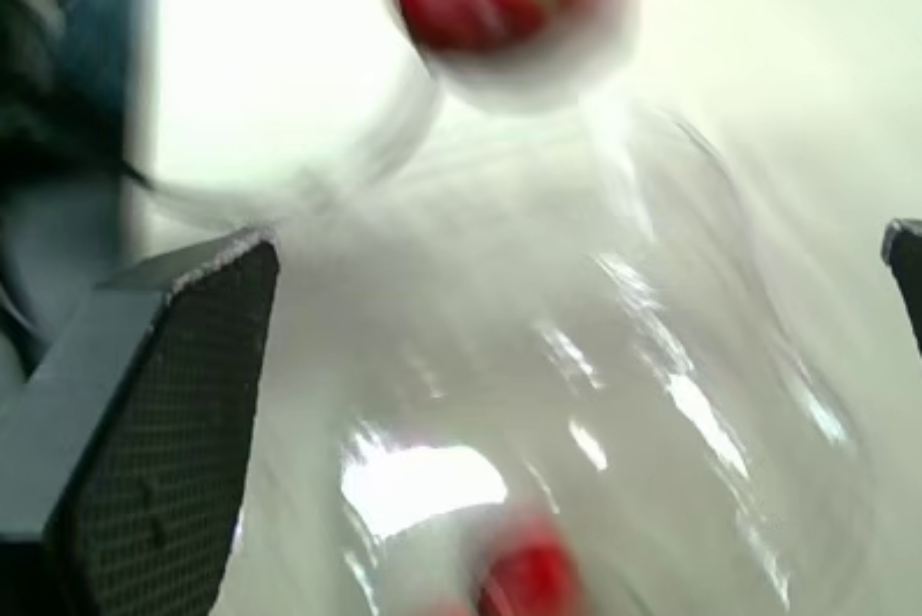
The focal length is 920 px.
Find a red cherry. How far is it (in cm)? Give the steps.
Location: (532, 603)
Opposite edges: (481, 585), (581, 585)
Apparent size = 581 - 481 = 100 px
True size: about 2.7 cm
Distance = focal length * true size / apparent size = 920 * 2.7 / 100 = 24.8 cm
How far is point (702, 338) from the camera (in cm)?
29.8
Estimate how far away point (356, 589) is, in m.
0.27
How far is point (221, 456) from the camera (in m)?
0.08
